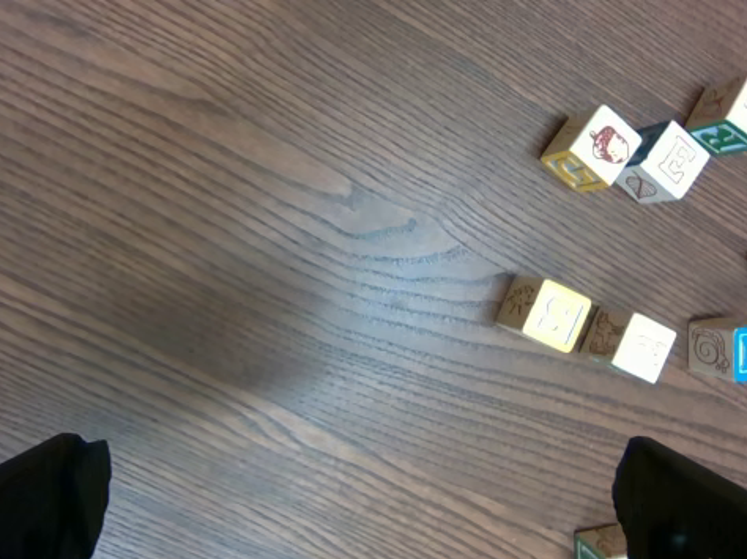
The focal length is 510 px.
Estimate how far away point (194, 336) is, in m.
0.26
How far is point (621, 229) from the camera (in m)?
0.30
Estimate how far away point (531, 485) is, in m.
0.30
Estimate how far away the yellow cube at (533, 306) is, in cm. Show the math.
Physical size ≈ 4.1 cm
Endpoints: (506, 295), (582, 326)
Size in pixels = √((582 − 506)² + (326 − 295)²) = 82 px
Depth = focal length × physical size ÷ size in pixels = 510 × 4.1 ÷ 82 = 25.5 cm
